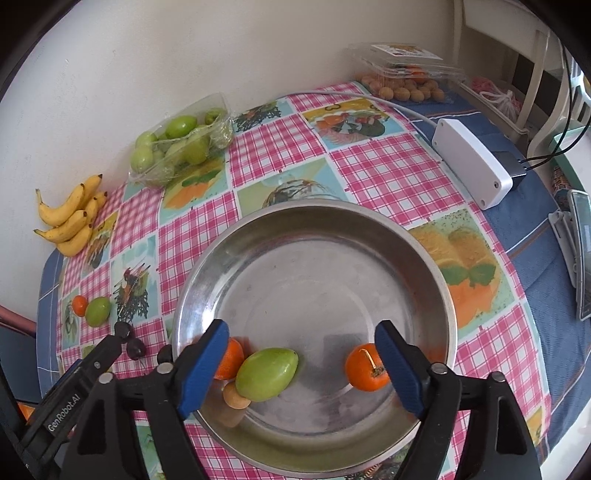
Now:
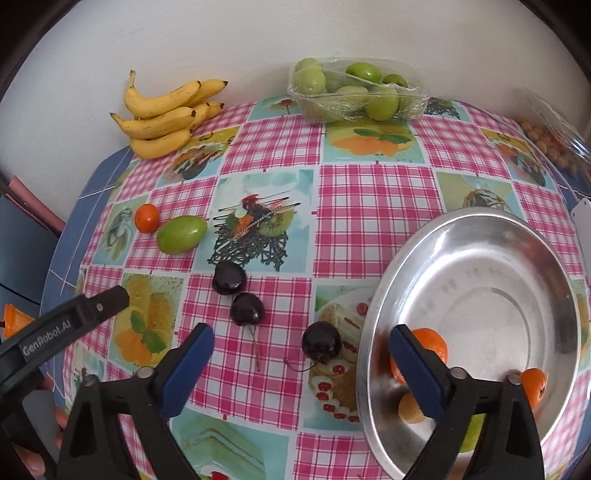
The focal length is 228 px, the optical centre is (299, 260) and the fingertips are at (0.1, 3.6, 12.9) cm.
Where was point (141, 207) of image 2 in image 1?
[74, 299]
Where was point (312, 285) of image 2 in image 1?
[163, 321]
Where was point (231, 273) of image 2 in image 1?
[122, 328]
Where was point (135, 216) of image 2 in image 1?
[73, 307]
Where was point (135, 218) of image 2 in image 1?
[73, 308]
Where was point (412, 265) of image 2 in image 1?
[201, 290]
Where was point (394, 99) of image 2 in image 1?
[198, 143]
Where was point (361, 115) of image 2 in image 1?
[186, 166]
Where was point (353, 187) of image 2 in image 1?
[176, 238]
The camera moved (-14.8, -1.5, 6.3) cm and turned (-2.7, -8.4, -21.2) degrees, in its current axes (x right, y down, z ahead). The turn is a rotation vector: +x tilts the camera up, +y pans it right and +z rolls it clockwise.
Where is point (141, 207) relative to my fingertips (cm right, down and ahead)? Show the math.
Match in image 1: (74, 299)
Lens distortion: too large to triangulate
Depth: about 22.9 cm
Right of the camera: about -19.9 cm
Down from the camera: about -6.6 cm
From the fingertips = (right, down, depth) - fingertips = (-19.9, -6.6, 22.9) - (0.1, 3.6, 12.9) = (-20.0, -10.2, 10.0) cm
Between the fingers? no
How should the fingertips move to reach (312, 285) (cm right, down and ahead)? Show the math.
Match in image 1: (163, 321)
Lens distortion: too large to triangulate
Depth: about 18.2 cm
Right of the camera = (x - centre x) * depth / focal length = (312 - 299) * 18.2 / 228 = 1.0 cm
Down from the camera = (y - centre y) * depth / focal length = (285 - 260) * 18.2 / 228 = 2.0 cm
From the fingertips = (right, down, depth) - fingertips = (1.0, 2.0, 18.2) - (0.1, 3.6, 12.9) = (0.9, -1.6, 5.3) cm
Between the fingers? no
